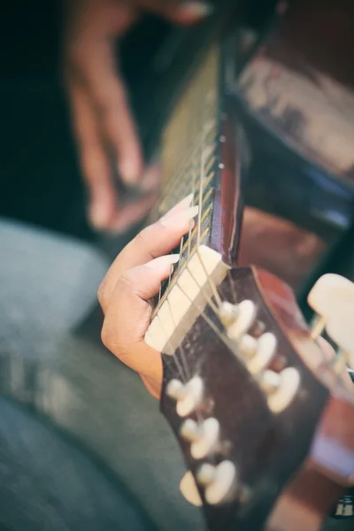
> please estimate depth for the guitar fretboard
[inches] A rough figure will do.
~17 inches
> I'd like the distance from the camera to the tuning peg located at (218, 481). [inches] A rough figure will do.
~11 inches
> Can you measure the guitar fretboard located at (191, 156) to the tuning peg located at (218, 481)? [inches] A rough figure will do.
~8 inches
